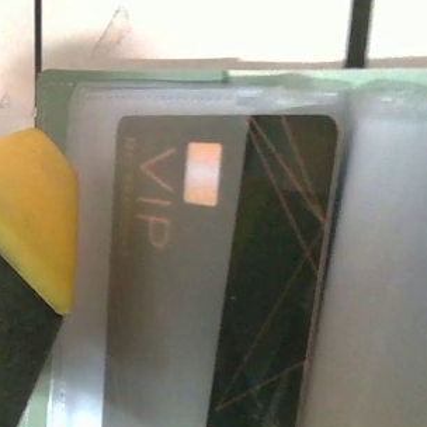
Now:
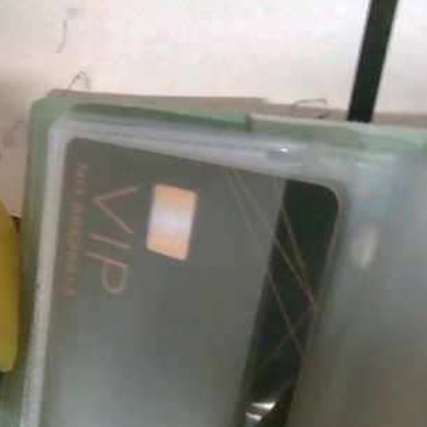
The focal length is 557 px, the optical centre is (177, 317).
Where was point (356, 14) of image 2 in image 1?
out of view
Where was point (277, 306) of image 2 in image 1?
moved
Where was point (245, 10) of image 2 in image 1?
out of view
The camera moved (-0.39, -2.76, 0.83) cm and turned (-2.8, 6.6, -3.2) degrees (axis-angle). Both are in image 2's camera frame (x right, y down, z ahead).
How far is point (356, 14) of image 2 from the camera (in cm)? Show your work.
Same point in image 1: out of view, so can't triangulate
Estimated depth ≈ 7.7 cm
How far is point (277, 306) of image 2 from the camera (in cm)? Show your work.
Same point in image 1: it moved, so can't triangulate
Estimated depth ≈ 8.8 cm
